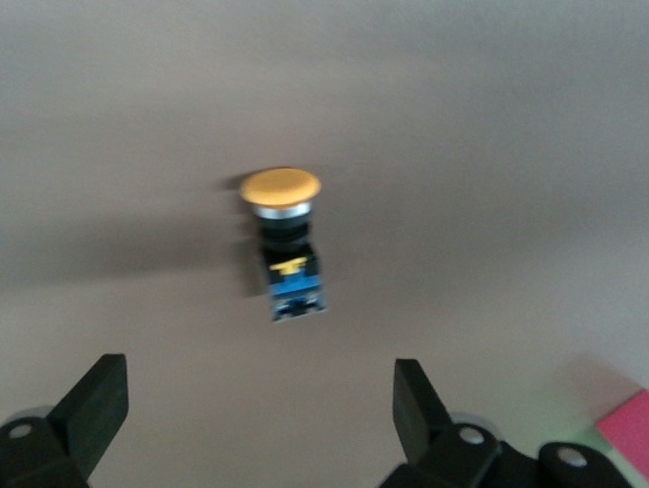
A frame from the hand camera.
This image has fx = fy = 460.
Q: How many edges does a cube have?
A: Twelve edges
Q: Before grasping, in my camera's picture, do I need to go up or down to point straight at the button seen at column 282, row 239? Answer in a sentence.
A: Judging by the wrist camera, the tool tip reaches alignment with the button seen at column 282, row 239 by moving up.
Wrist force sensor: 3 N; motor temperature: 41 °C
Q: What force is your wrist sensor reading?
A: Your wrist force sensor is reading 3 N.
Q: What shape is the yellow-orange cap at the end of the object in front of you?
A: Round, like a disc
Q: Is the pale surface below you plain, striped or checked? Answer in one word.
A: Plain
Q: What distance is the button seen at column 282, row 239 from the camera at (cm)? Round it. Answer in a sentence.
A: The button seen at column 282, row 239 is at a depth of 24 cm.
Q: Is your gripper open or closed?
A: It is open
